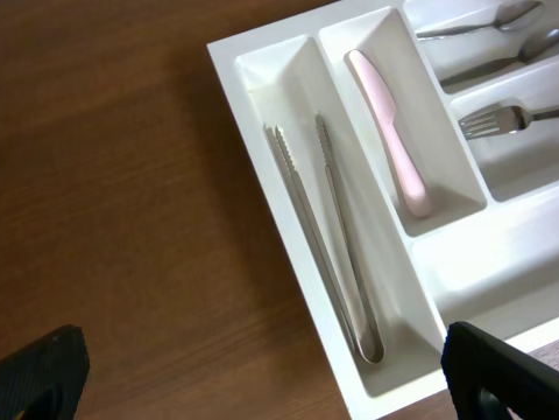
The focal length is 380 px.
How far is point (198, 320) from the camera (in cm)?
34.1
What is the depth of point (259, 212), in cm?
35.7
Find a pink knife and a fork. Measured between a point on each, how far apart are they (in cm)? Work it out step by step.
Pink knife: pixel (374, 88), depth ≈ 37.1 cm
Fork: pixel (506, 120), depth ≈ 36.3 cm
Gap across the image ≈ 13.0 cm
Depth gap = 37.1 - 36.3 = 0.8 cm
Total distance = √(gap across the image² + depth gap²) = √(13.0² + 0.8²) = 13.0 cm
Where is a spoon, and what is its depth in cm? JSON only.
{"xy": [544, 41], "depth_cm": 37.7}
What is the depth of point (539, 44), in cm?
37.9
